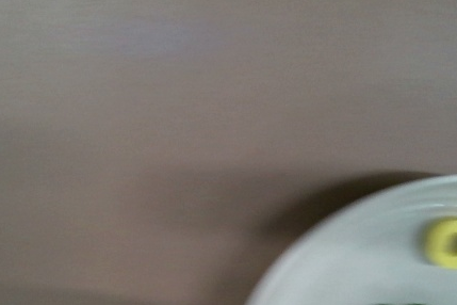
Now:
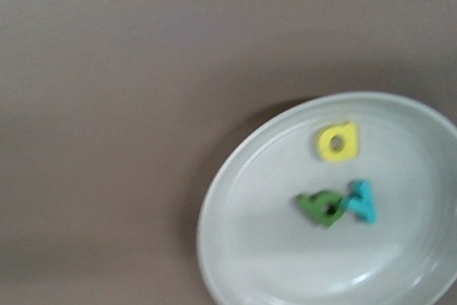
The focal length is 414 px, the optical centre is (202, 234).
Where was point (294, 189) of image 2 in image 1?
[381, 294]
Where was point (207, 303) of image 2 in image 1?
out of view
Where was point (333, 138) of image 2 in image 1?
[455, 235]
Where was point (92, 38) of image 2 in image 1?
[146, 24]
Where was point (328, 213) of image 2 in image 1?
out of view
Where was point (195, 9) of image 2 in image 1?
[303, 16]
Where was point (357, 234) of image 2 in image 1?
out of view
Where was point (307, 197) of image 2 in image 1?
out of view
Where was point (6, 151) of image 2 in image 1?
out of view
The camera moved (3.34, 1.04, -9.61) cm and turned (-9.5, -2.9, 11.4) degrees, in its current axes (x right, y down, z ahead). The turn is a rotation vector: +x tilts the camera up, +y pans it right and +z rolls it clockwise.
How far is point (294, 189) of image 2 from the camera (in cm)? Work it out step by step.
In image 1: (381, 294)
Lens distortion: small
Without the rotation = (381, 294) rotated by (9.5, 2.9, -11.4) degrees = (407, 187)
Disparity in x = 407 - 294 = 113 px
Pixels from centre = 407 - 202 = 205 px
Depth = (focal length * move right - pixels from centre * move ahead) / disparity = (414 * 3.34 - 205 * (-9.61)) / 113 = (1382.76 - (-1970.05)) / 113 = 3352.81 / 113 = 29.7 cm
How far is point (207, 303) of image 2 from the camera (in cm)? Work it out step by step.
In image 1: out of view, so can't triangulate
Estimated depth ≈ 35.0 cm
